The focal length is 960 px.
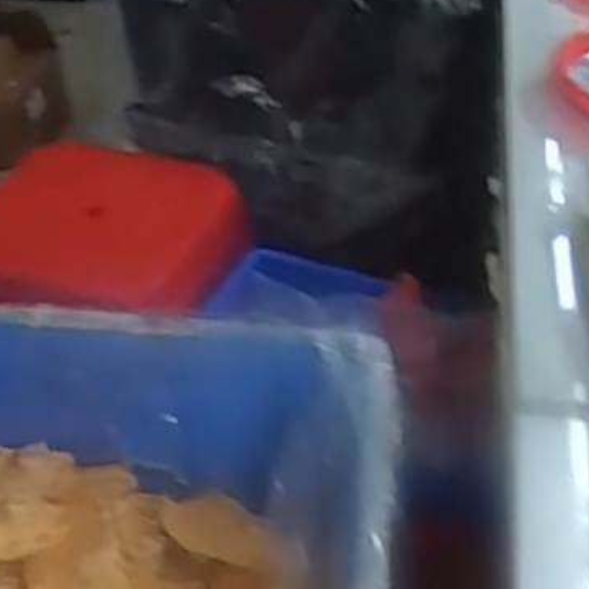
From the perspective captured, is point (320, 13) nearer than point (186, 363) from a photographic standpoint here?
No

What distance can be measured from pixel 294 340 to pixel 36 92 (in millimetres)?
1902

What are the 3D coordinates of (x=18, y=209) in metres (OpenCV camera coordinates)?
(-0.419, -0.127, 1.505)

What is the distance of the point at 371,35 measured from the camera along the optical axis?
126.6cm

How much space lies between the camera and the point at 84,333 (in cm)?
72.2

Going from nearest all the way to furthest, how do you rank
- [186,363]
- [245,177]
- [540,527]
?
[540,527] < [186,363] < [245,177]

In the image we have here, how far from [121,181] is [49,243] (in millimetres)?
205

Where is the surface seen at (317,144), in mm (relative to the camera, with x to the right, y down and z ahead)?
(33, -208, 1362)

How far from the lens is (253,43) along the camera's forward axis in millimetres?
1307

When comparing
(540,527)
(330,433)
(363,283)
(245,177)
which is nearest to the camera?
(540,527)

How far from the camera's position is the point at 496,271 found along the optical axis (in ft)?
2.090

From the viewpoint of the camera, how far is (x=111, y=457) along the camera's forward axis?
78.6 cm

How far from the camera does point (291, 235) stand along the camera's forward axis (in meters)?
1.422

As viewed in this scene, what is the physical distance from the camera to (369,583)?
0.520m

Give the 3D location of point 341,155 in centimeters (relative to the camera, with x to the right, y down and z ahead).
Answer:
(6.7, -19.2, 135.7)

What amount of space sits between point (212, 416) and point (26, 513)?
15.4 cm

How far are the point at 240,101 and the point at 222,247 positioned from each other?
221 millimetres

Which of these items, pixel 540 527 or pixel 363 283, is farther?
pixel 363 283

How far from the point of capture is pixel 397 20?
122.8cm

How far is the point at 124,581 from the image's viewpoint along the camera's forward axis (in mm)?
673

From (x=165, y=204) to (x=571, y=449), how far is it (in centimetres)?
100.7

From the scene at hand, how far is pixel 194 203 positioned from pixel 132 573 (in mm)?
776
